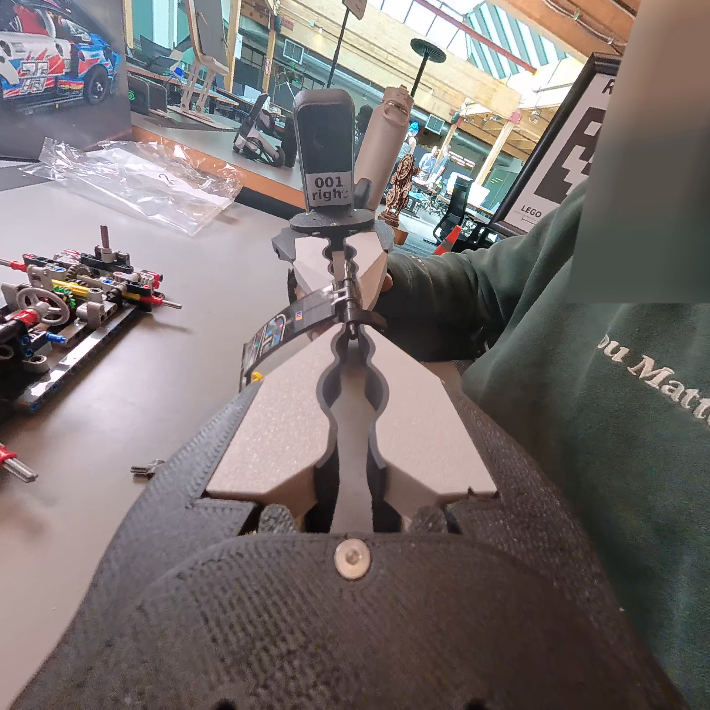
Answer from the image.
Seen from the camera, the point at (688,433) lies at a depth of 176 millimeters.
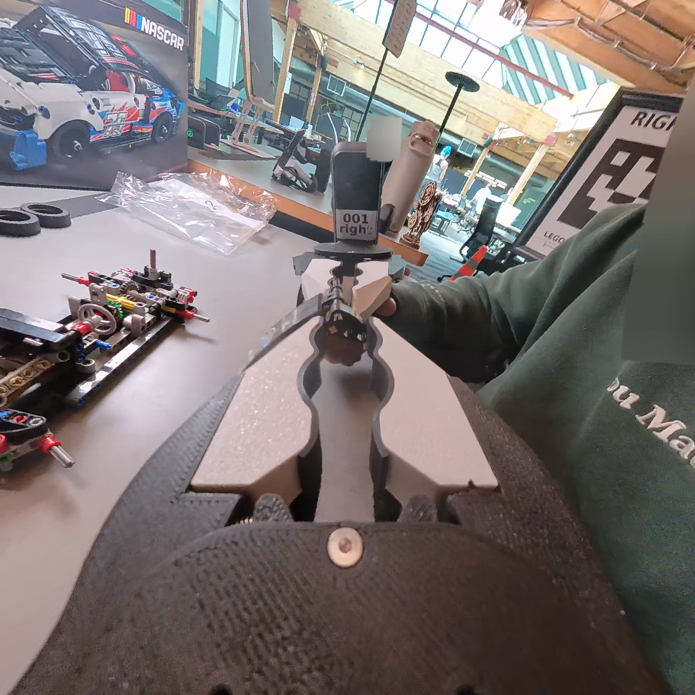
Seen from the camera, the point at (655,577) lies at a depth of 163 millimeters.
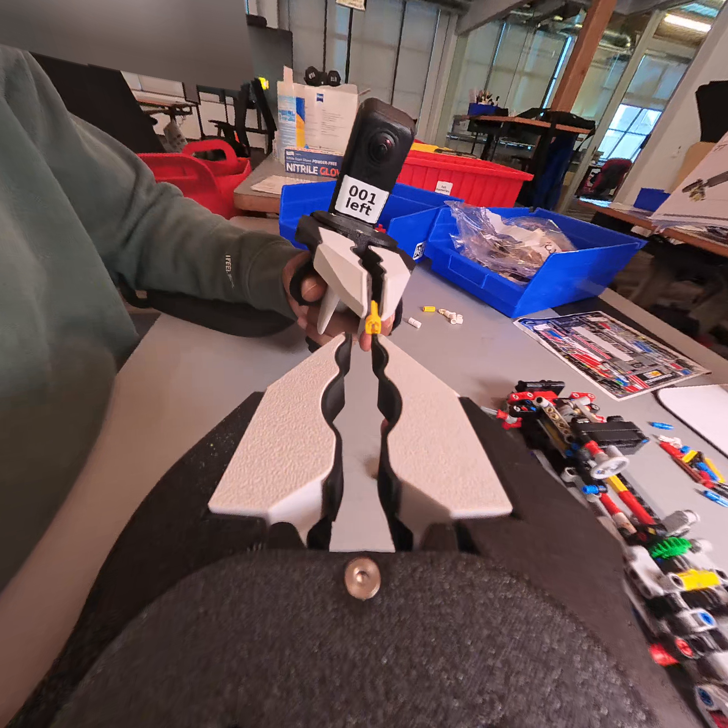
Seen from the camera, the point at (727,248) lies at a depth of 1228 millimeters.
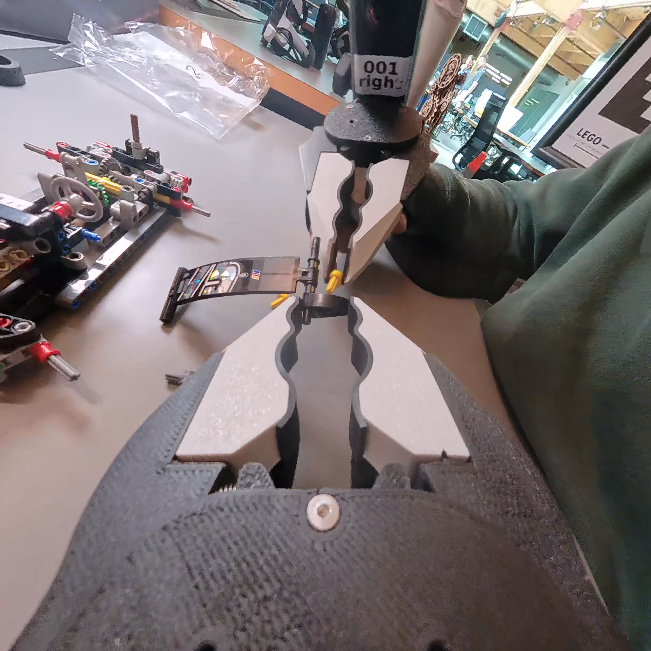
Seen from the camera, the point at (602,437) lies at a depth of 192 millimeters.
